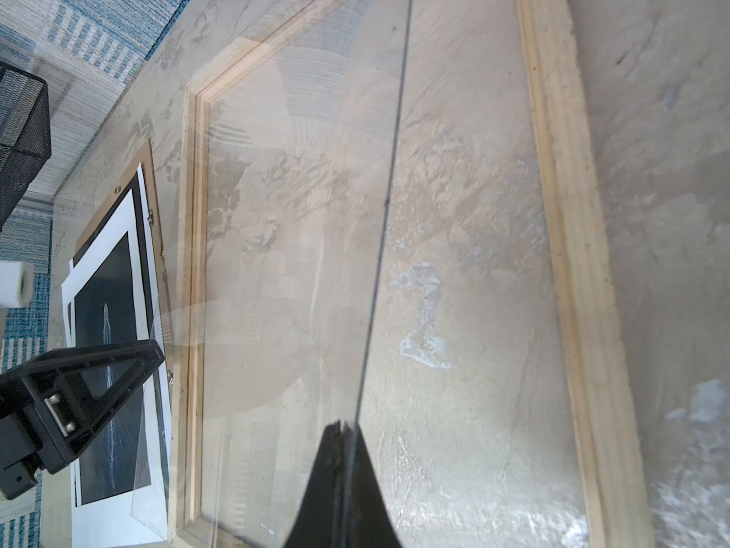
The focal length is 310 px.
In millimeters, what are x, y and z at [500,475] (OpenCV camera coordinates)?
(67, 95, 162)

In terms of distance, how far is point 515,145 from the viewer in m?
0.171

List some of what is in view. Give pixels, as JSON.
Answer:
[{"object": "clear pane", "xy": [287, 238]}]

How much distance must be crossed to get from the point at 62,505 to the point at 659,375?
2.492 ft

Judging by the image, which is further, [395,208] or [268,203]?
[268,203]

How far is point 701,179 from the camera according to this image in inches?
5.33

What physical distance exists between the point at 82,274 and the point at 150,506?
388mm

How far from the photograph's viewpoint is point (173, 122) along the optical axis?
372 mm

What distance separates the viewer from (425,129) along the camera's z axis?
197 mm

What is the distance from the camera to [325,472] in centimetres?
7.4

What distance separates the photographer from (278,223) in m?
0.258

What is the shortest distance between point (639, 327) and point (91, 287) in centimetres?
65.0

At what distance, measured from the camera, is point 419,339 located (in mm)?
188

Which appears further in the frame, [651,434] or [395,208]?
[395,208]

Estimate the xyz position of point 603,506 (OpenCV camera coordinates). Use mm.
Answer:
(101, 93, 141)

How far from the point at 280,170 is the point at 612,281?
233 millimetres

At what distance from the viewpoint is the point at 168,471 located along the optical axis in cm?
30.7

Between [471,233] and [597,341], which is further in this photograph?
[471,233]
